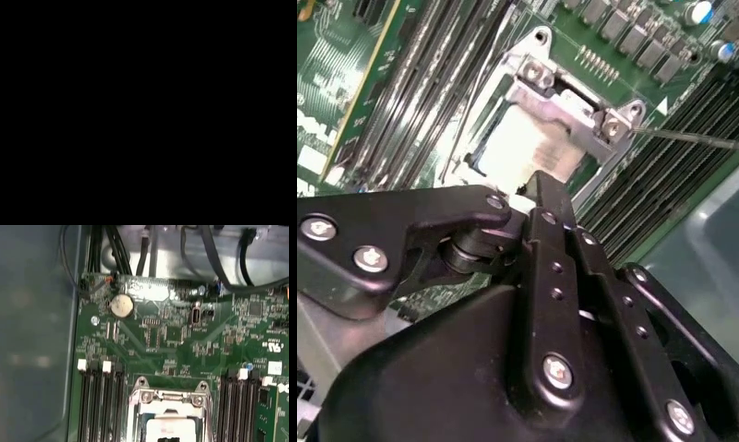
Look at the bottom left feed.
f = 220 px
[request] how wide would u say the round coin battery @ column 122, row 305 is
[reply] 2.0 centimeters
